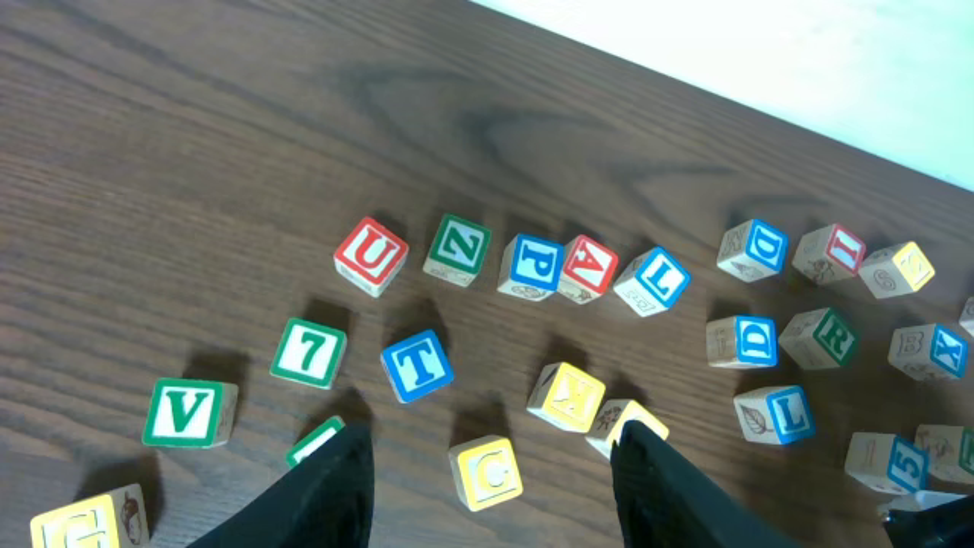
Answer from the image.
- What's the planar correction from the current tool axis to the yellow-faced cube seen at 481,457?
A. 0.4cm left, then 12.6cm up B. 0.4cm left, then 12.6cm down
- B
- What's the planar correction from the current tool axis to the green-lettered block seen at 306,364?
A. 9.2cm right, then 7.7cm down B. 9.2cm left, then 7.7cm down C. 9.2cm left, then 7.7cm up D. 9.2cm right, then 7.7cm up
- B
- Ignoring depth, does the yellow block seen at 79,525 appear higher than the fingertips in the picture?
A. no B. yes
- A
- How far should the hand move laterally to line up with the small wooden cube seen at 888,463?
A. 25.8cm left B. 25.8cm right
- B
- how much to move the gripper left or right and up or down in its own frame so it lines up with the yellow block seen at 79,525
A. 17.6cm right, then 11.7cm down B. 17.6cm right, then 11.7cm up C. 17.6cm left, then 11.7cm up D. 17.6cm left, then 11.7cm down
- D
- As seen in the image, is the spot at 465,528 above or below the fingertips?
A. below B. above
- A
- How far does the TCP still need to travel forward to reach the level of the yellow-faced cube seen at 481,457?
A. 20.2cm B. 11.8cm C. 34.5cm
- B
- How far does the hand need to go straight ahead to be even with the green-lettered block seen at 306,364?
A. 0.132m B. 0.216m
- A
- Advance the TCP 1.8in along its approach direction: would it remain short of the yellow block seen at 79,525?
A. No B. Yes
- B
